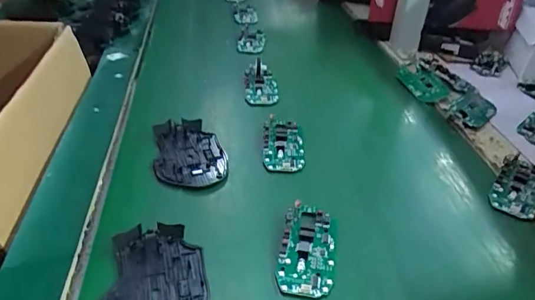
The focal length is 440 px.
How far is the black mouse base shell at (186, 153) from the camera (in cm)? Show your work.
Endpoints: (152, 163), (228, 163)
Physical size ≈ 8.2 cm
Apparent size = 228 − 152 = 76 px
Distance from the camera = focal length × physical size / apparent size = 440 × 8.2 / 76 = 47.5 cm
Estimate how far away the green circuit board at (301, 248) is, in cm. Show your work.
Endpoints: (314, 206), (300, 296)
Physical size ≈ 7.6 cm
Apparent size = √((314 − 300)² + (296 − 206)²) = 91 px
Distance from the camera = focal length × physical size / apparent size = 440 × 7.6 / 91 = 36.7 cm
